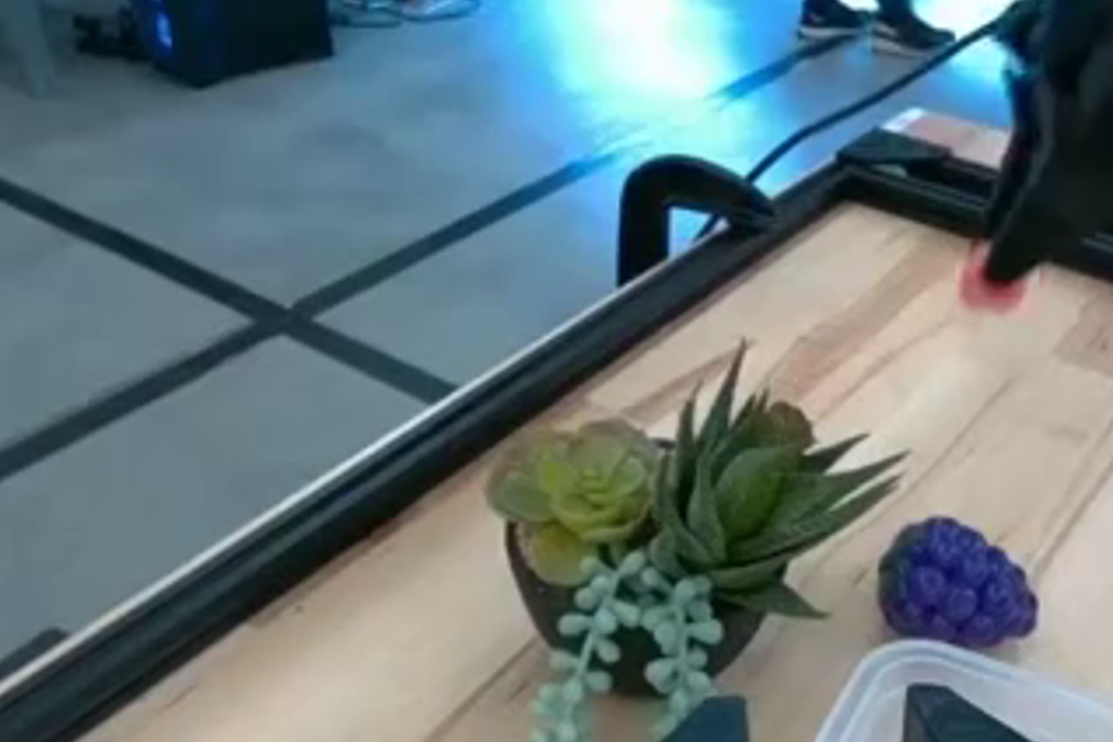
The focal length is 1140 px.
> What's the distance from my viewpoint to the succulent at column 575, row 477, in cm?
39.0
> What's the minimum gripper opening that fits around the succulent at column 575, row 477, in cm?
5.5
